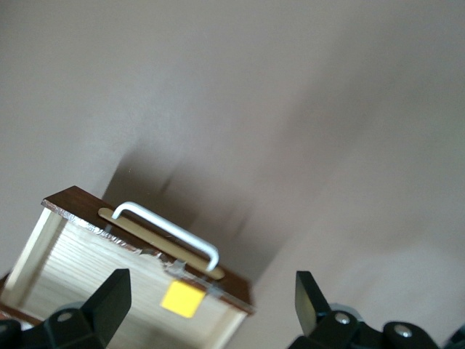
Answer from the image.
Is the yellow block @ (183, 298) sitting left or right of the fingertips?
Left
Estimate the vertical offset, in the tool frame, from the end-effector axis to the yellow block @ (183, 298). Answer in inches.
6.0in down
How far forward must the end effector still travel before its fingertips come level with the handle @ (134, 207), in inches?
9.6in
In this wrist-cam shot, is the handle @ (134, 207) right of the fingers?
Nope
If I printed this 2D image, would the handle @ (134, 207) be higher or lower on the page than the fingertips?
Higher
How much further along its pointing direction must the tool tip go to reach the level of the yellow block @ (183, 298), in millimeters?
239mm
